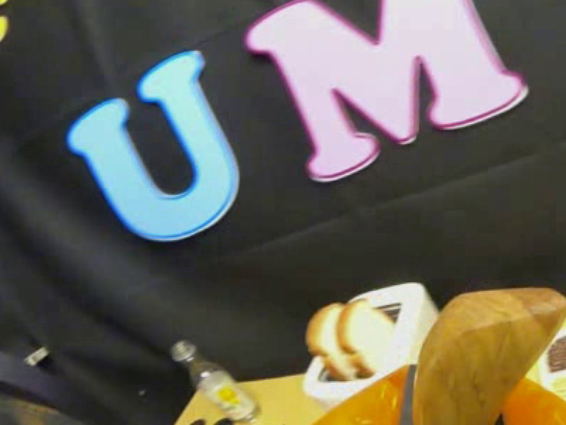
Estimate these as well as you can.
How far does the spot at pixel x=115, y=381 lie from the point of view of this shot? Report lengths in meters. 1.062 m
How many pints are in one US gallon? 8 pints
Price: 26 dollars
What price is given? The price given is 26 dollars.
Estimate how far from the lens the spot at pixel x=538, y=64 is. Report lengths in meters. 0.565 m
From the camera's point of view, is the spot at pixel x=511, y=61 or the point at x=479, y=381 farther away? The spot at pixel x=511, y=61
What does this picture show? A tilted view of a table with a white toaster holding bread and a clear bottle, in front of a black cloth with a blue letter U and a pink letter M on it.
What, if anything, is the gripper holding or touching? Apparently a light brown wooden object
